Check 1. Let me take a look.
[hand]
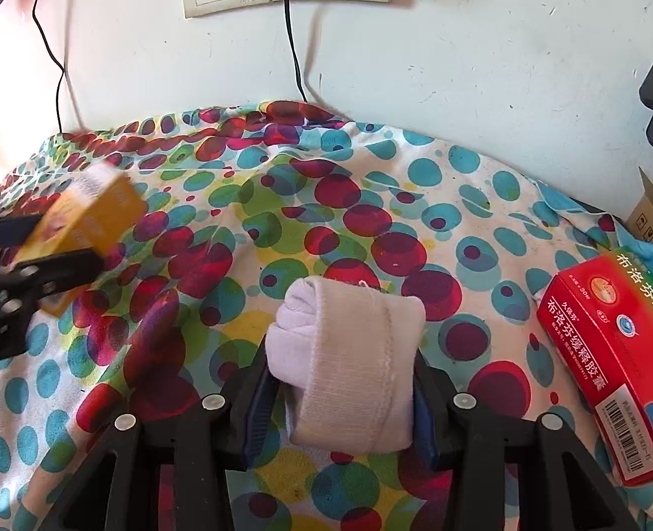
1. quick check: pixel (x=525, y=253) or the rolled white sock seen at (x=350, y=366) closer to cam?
rolled white sock seen at (x=350, y=366)
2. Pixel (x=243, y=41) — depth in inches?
7.7
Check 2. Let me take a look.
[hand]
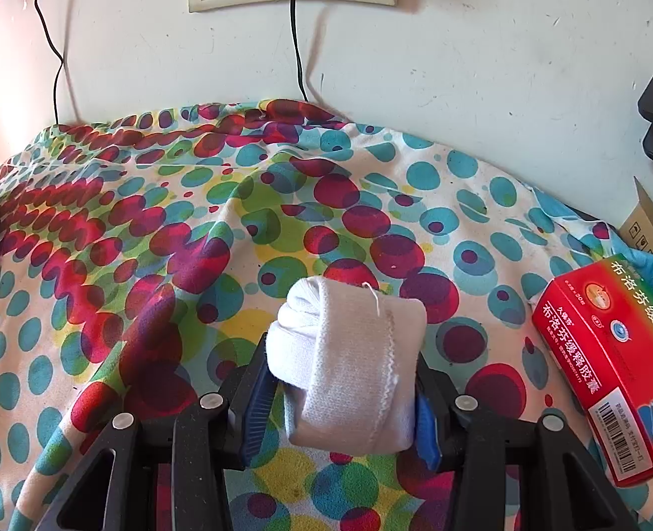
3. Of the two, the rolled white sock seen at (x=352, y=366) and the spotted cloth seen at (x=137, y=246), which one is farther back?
spotted cloth
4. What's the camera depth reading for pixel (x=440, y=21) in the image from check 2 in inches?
5.8
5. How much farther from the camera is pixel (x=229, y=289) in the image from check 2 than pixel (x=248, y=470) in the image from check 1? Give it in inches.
1.9
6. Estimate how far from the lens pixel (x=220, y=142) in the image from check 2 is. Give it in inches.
9.1
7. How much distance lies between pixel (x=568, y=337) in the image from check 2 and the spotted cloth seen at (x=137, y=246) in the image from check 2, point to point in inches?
9.5
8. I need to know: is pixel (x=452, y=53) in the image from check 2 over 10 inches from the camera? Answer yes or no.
No.
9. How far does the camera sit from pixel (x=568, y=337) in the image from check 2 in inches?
4.2
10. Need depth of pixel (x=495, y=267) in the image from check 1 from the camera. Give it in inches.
5.9
